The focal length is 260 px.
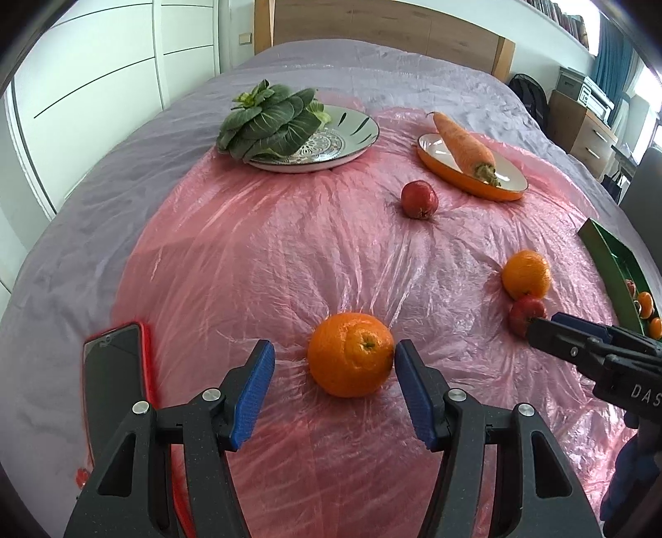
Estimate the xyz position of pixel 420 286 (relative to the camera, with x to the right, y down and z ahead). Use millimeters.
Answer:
(60, 5, 166)

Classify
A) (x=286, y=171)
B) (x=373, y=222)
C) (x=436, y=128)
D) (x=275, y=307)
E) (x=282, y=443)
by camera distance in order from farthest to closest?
(x=436, y=128) > (x=286, y=171) > (x=373, y=222) > (x=275, y=307) > (x=282, y=443)

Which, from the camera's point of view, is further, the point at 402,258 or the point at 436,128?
the point at 436,128

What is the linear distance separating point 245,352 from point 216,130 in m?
0.332

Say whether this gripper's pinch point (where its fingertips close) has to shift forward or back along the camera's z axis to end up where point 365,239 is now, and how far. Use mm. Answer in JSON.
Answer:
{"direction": "forward", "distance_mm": 55}

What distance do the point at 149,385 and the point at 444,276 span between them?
0.694 feet

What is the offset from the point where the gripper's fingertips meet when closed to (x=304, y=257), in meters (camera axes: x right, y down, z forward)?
(-0.018, -0.049, 0.038)

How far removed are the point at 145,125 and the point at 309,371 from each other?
0.583 metres

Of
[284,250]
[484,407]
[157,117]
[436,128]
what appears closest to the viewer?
[484,407]

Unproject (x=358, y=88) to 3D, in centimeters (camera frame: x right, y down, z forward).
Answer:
(6.3, -46.1, 48.7)

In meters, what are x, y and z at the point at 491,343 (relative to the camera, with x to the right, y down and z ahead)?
(0.107, 0.043, 0.142)

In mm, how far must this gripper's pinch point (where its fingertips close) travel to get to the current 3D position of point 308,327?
18

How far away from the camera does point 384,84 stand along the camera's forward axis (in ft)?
1.826

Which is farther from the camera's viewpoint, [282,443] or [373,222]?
[373,222]

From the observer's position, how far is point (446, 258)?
0.601 feet

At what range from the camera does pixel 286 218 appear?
191mm

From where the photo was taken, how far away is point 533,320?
136 mm

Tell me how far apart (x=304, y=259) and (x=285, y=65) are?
97.8 cm

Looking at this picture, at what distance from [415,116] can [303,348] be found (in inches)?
15.90

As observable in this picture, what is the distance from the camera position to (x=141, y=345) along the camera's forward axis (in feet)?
0.412

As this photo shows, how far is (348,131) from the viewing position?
324mm

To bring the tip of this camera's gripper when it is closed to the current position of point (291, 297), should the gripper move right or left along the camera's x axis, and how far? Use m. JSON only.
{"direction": "left", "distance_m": 0.024}

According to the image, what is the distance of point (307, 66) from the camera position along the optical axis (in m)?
0.689

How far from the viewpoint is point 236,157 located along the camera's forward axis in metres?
0.241

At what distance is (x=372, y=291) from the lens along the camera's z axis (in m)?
0.161

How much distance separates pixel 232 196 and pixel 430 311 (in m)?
0.188
